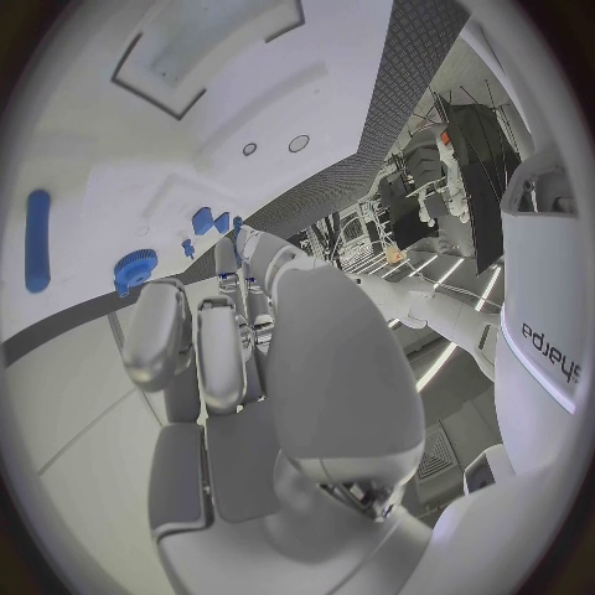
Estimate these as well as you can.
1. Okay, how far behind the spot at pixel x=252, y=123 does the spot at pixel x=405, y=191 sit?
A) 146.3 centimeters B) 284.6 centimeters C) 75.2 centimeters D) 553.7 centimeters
A
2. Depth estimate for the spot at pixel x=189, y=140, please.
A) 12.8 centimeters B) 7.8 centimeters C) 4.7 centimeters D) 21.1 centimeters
B
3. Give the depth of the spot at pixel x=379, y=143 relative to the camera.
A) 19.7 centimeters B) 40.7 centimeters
A
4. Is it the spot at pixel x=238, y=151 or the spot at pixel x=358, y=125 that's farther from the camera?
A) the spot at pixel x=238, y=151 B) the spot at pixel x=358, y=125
B
